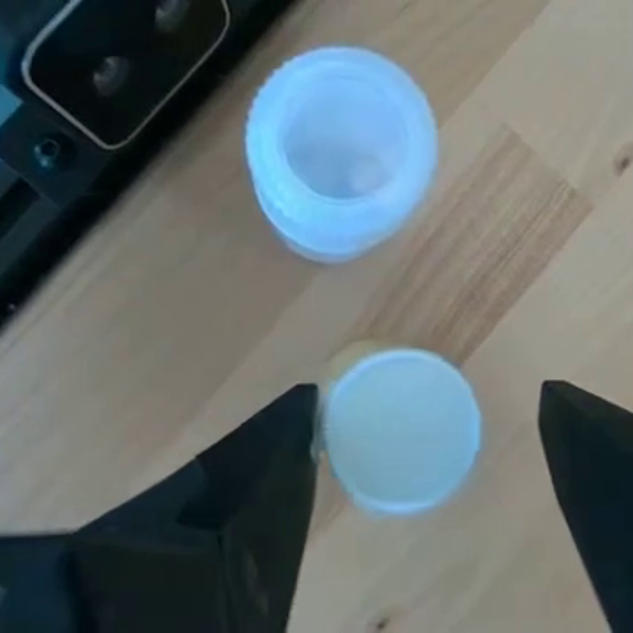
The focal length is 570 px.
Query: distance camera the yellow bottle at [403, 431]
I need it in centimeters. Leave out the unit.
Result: 9
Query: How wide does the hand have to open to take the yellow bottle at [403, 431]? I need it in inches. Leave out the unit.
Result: 1
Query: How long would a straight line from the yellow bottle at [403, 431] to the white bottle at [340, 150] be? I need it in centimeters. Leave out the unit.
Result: 5
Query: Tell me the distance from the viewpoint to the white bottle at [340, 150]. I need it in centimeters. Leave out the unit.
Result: 9
